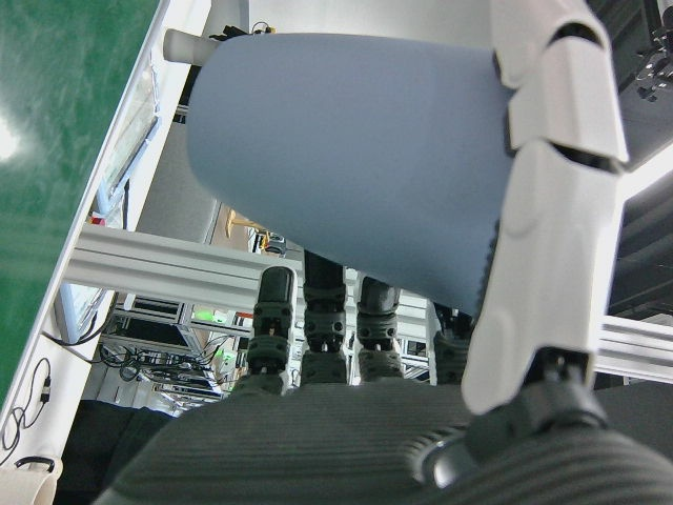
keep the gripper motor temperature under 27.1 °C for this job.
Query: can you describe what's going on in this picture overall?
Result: a robot hand is up close to the camera, with a smooth rounded object between its thumb and fingers. behind it there's a tabletop edge, some metal framing and a messy area with cables and equipment, so it looks like a lab or workshop.
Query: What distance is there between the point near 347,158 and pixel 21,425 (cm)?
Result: 96.8
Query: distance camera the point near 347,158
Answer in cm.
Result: 13.3
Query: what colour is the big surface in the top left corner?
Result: it's green.
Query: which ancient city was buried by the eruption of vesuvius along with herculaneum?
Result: pompeii
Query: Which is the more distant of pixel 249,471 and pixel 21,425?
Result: pixel 21,425
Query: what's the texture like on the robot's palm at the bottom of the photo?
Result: ridged, with parallel grooves
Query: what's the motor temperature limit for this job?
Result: the limit is 27.1 °c.
